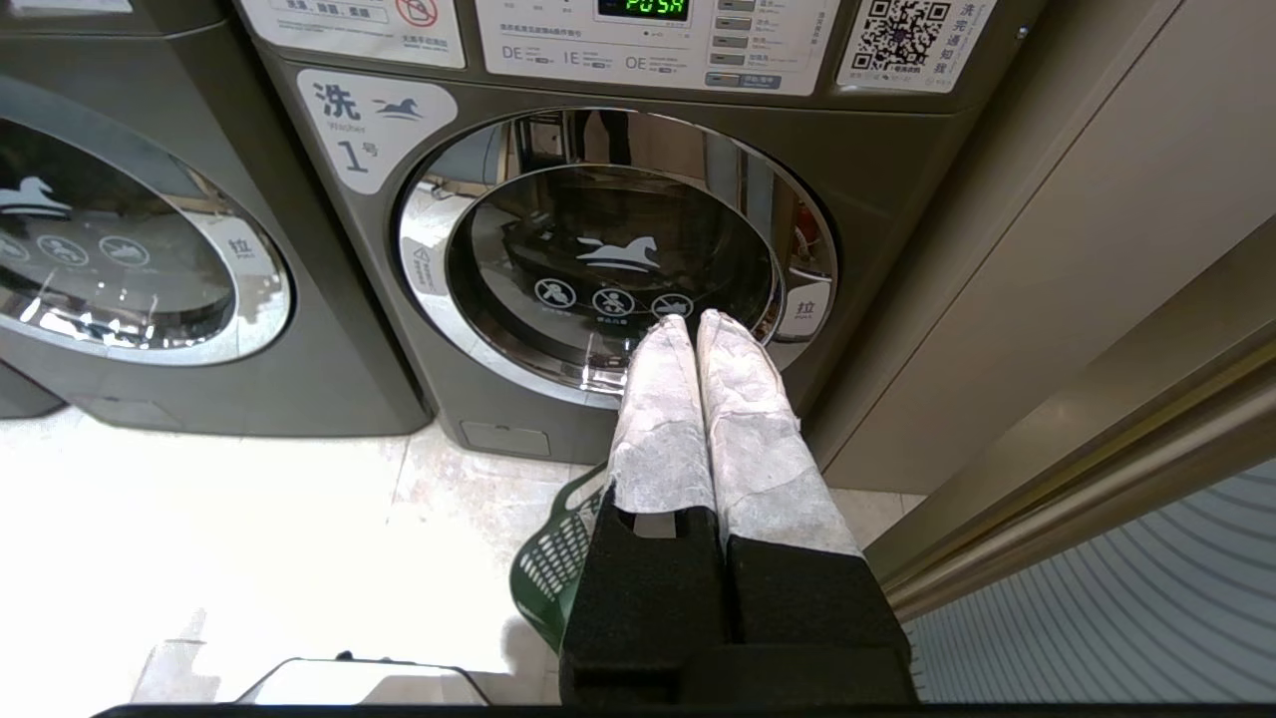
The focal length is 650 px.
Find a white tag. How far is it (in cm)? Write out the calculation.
Location: (914, 36)
Edges: (847, 46), (973, 46)
Size in the image = 973 - 847 = 126 px
True size ≈ 10.0 cm
Depth = focal length * true size / size in the image = 650 * 10.0 / 126 = 51.6 cm
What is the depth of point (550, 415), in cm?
110.0
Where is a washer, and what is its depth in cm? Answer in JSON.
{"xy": [192, 320], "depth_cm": 93.7}
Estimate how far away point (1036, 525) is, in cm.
30.0
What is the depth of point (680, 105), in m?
0.563
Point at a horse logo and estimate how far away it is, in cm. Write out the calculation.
Location: (622, 257)
Edges: (577, 255), (647, 254)
Size in the image = sqrt((647 - 577)^2 + (255 - 254)^2) = 70 px
True size ≈ 8.1 cm
Depth = focal length * true size / size in the image = 650 * 8.1 / 70 = 75.2 cm
